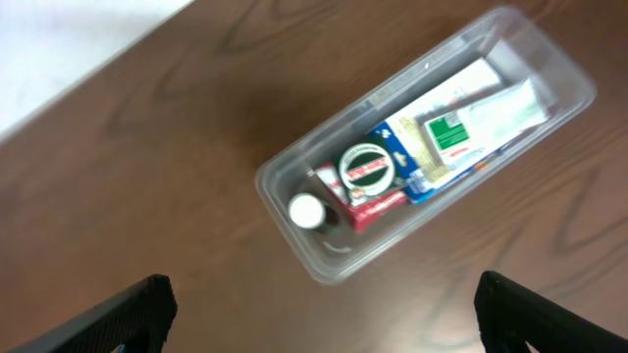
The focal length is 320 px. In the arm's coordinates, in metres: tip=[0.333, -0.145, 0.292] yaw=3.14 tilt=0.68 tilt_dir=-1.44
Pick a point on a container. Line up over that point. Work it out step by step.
Container: pixel (502, 38)
Going straight down, the gripper lands at: (342, 258)
Offset right in the image ~ 0.186 m
Offset up in the image ~ 0.244 m
Image right, in the arm's axes = (cos(yaw), sin(yaw)) = (cos(3.14), sin(3.14)) = (-1.000, 0.002)
Image up, in the arm's axes = (-sin(yaw), cos(yaw)) = (-0.002, -1.000)
Move = offset right * image right + offset up * image up = 0.186 * (-1.000, 0.002) + 0.244 * (-0.002, -1.000) = (-0.186, -0.244) m
Goal = tip + move = (0.333, -0.145) + (-0.186, -0.244) = (0.147, -0.389) m
Length of the move = sqrt((-0.186)**2 + (-0.244)**2) = 0.307 m
Lined up before the move (within 0.02 m)? 0.307 >= 0.02, so no
